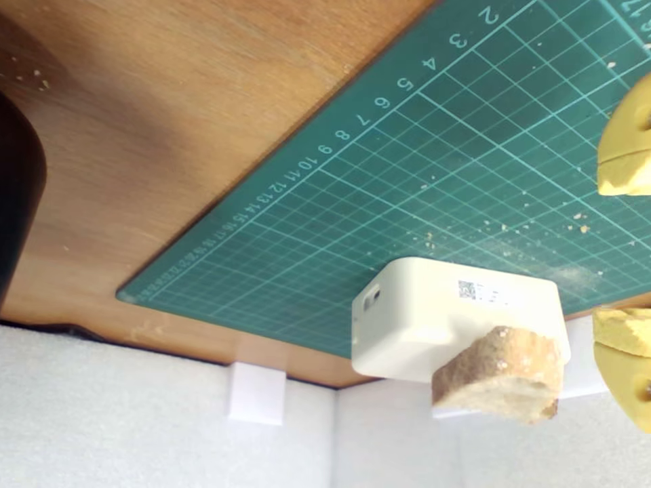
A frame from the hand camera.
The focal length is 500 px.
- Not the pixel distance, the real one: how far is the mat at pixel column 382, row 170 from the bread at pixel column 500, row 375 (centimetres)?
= 14
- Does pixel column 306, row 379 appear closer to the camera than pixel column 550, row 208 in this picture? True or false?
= false
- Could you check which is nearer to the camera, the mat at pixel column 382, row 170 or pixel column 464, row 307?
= mat at pixel column 382, row 170
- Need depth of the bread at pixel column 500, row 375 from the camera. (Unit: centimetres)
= 30
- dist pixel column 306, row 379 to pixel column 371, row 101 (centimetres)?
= 51
